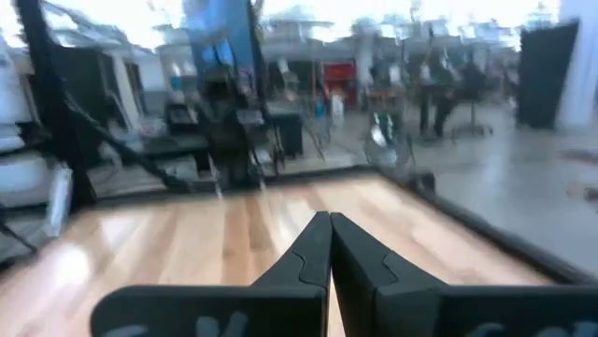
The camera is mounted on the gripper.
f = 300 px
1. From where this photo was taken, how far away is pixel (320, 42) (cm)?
403.6 cm
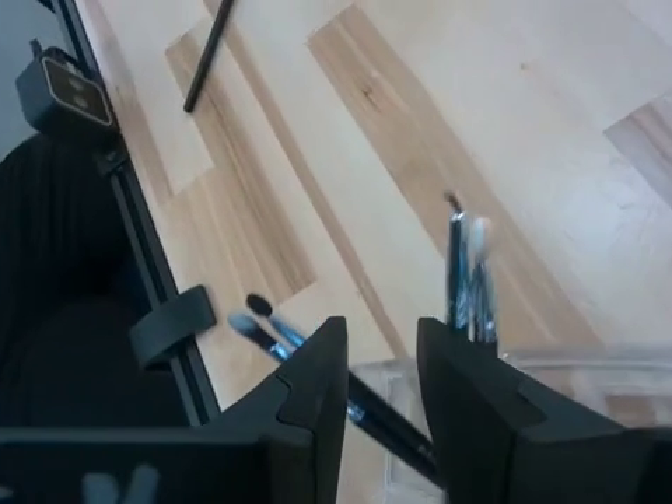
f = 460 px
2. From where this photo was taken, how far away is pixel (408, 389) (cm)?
21.1 cm
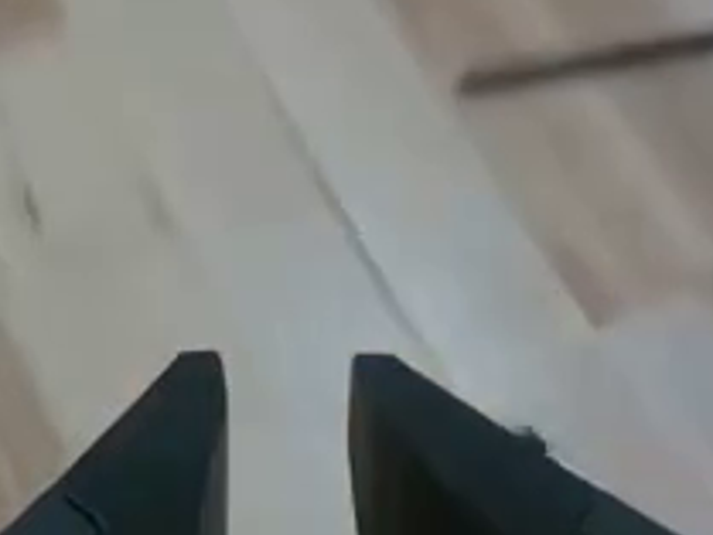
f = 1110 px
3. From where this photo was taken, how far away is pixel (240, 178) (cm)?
30.7 cm
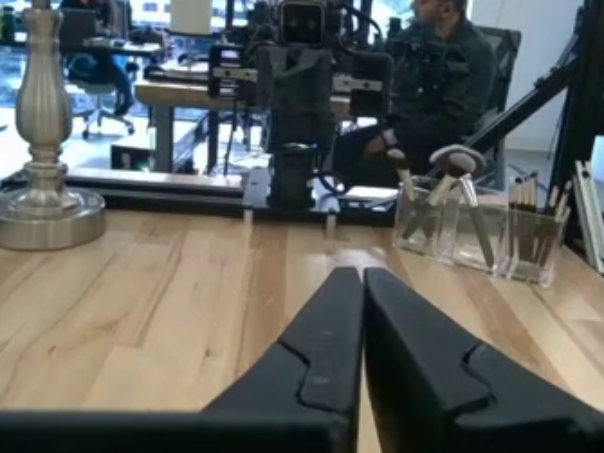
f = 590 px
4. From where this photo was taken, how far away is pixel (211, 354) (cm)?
46.7 cm
